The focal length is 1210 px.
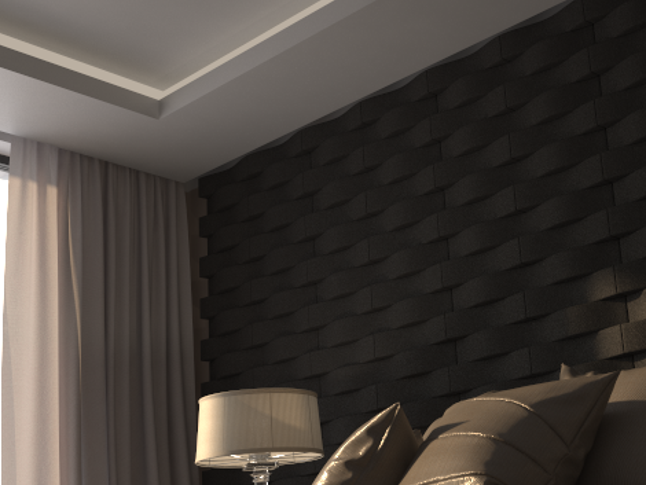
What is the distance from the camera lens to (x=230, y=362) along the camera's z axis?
5549 mm

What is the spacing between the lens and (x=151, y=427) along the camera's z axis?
5465 mm

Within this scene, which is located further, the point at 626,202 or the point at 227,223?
the point at 227,223

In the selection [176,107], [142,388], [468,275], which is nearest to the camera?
[468,275]

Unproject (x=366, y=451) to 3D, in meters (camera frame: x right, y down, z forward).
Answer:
(0.12, 0.55, 3.20)

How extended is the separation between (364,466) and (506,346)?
1.22 meters

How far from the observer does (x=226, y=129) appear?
212 inches

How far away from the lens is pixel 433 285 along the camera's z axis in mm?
4607

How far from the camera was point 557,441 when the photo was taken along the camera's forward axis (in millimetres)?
2945

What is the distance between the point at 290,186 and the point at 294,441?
57.2 inches

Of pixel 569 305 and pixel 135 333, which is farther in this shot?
pixel 135 333

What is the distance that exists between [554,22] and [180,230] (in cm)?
237

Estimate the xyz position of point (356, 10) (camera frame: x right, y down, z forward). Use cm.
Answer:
(12, -83, 431)

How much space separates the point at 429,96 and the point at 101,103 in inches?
52.9

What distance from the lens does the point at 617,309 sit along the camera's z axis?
13.0ft

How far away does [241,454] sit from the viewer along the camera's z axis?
428 centimetres

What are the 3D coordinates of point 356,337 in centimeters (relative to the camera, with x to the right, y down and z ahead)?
(14, 38, 492)

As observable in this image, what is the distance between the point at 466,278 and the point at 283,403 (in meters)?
0.81

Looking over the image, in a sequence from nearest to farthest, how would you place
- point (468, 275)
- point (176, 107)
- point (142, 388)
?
1. point (468, 275)
2. point (176, 107)
3. point (142, 388)

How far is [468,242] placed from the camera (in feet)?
14.7

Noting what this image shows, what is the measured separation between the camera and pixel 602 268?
158 inches

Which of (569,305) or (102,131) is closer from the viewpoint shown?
(569,305)

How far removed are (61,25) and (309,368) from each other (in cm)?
169
